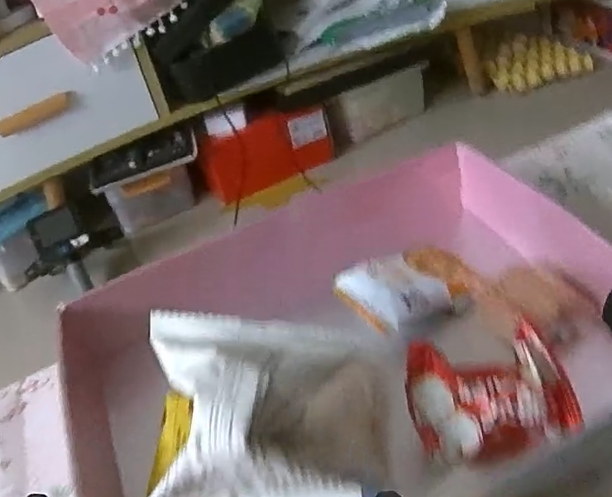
[request] How far away does the spot at (577, 207) sit from the point where this was shot?
A: 36.7 centimetres B: 22.2 centimetres C: 60.8 centimetres D: 13.4 centimetres
[reply] A
[request] Determine the distance from the spot at (577, 207) to the spot at (461, 382).
A: 55.3 centimetres B: 19.2 centimetres C: 32.6 centimetres
[reply] B
[request] Distance between the spot at (234, 55) and the spot at (206, 36) please
A: 27.1 centimetres B: 12.6 centimetres C: 5.8 centimetres
[reply] C
[request] At what distance from the camera does the spot at (206, 36) appear?
A: 436.3 centimetres B: 258.4 centimetres C: 153.1 centimetres D: 90.7 centimetres
[reply] D
[request] depth from camera for the spot at (234, 55)
A: 242.1 centimetres B: 151.3 centimetres C: 94.5 centimetres D: 387.3 centimetres
[reply] C
[request] How far do you reckon the spot at (28, 326) is from the spot at (81, 469)?
A: 46.7 centimetres B: 78.7 centimetres C: 27.6 centimetres
[reply] B
